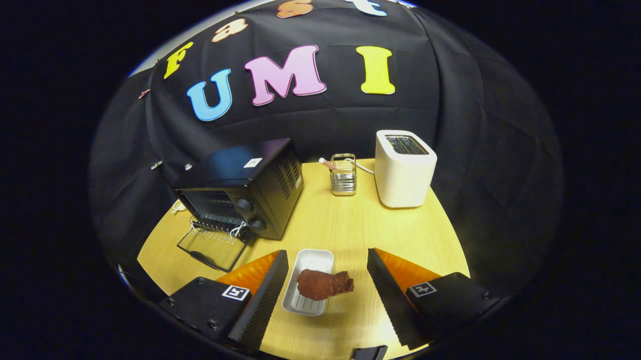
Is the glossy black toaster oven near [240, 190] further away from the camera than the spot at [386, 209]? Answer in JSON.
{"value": false}

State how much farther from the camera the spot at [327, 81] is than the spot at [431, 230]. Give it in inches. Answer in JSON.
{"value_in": 10.3}

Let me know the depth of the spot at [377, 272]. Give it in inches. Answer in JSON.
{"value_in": 4.2}

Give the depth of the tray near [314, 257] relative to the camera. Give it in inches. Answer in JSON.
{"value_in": 11.3}

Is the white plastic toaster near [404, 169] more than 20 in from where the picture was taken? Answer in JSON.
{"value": false}

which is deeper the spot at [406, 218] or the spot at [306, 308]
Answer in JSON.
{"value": "spot at [406, 218]"}

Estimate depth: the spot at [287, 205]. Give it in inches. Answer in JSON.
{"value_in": 15.7}

